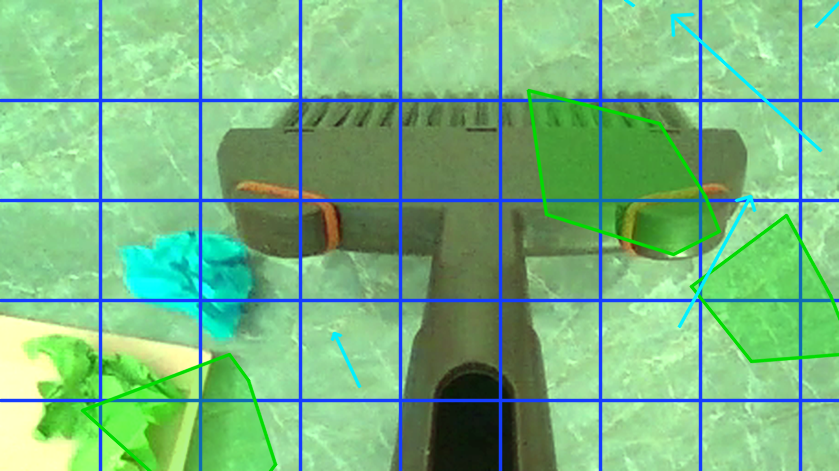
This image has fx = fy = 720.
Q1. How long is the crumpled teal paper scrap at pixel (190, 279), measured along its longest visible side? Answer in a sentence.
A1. At its longest, the crumpled teal paper scrap at pixel (190, 279) measures roughly 46 millimetres.

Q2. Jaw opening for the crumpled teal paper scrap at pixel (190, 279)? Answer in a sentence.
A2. Measured across, the crumpled teal paper scrap at pixel (190, 279) comes to 33 millimetres.

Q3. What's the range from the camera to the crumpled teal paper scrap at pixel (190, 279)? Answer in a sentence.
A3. Seen from the camera, the crumpled teal paper scrap at pixel (190, 279) lies at a depth of 254 millimetres.

